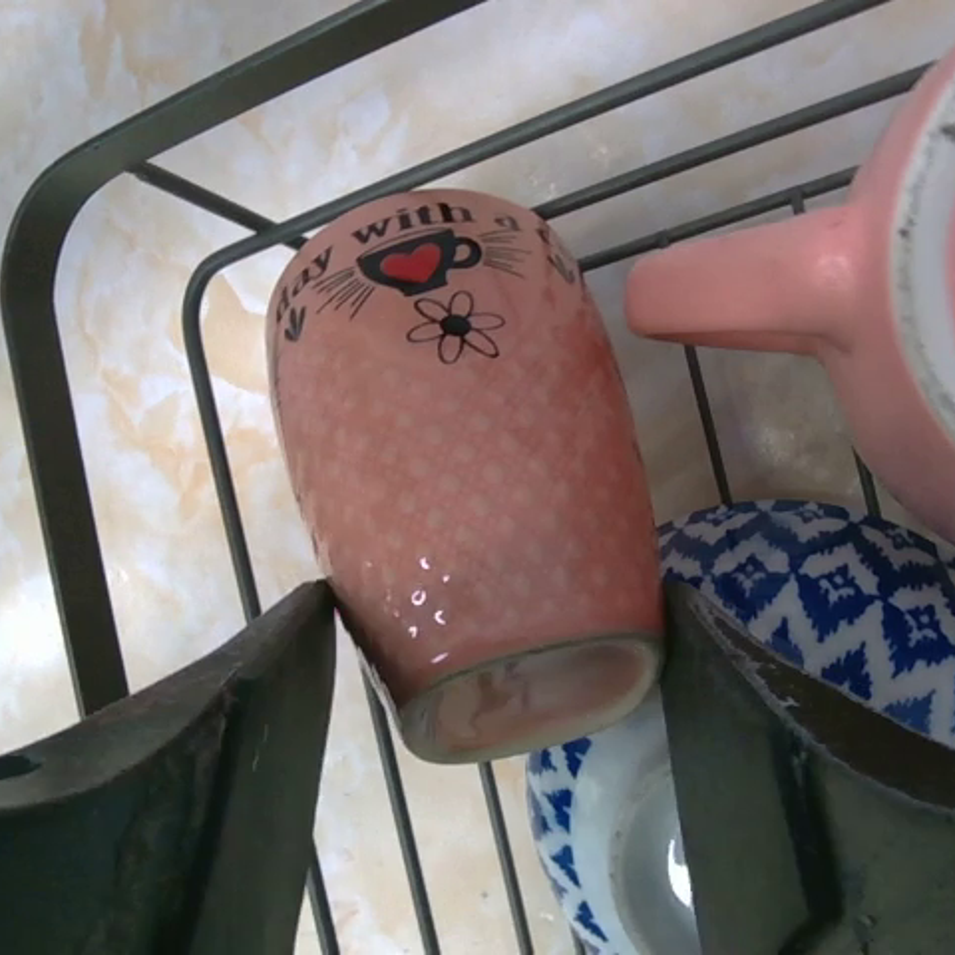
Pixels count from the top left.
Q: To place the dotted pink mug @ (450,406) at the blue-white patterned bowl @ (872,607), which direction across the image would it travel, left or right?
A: right
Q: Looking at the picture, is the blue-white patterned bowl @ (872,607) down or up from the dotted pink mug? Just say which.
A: down
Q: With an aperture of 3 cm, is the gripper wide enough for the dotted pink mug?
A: No.
